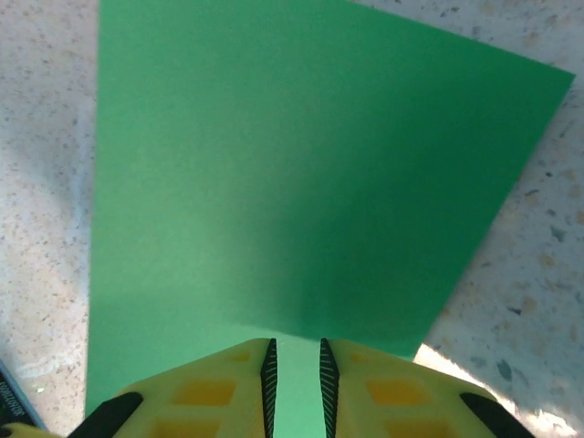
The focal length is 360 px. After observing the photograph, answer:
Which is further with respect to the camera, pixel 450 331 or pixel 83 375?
pixel 83 375

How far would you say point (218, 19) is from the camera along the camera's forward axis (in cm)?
11.0

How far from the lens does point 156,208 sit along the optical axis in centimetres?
13.1

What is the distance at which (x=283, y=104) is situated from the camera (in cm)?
10.5

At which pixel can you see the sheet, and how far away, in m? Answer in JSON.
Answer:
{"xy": [274, 182], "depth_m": 0.111}

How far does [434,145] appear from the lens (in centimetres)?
8.8

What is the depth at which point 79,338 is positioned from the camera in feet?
0.75

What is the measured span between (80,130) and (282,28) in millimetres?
138

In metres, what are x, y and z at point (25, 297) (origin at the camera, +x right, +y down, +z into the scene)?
(-0.207, 0.058, 0.272)

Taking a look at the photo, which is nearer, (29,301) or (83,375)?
(83,375)

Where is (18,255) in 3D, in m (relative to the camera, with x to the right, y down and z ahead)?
(-0.207, 0.024, 0.266)

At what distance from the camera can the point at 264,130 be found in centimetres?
11.0

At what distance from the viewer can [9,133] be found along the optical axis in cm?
24.0

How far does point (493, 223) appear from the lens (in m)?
0.09

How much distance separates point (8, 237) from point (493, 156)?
32.8 cm

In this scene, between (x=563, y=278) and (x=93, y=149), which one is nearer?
(x=563, y=278)
